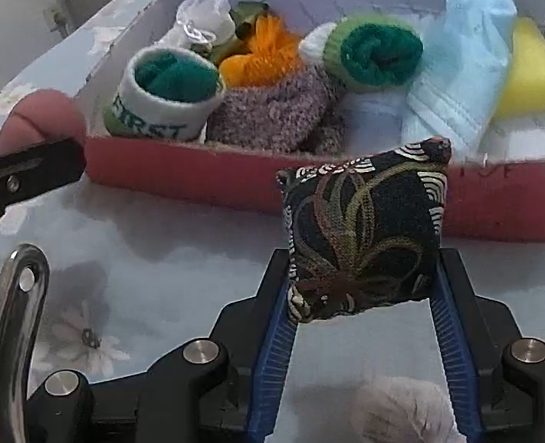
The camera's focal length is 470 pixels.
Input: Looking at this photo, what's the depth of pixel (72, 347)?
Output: 8.5 in
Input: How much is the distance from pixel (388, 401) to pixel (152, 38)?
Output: 11.2 in
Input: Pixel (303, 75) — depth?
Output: 8.5 in
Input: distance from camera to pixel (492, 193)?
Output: 6.4 in
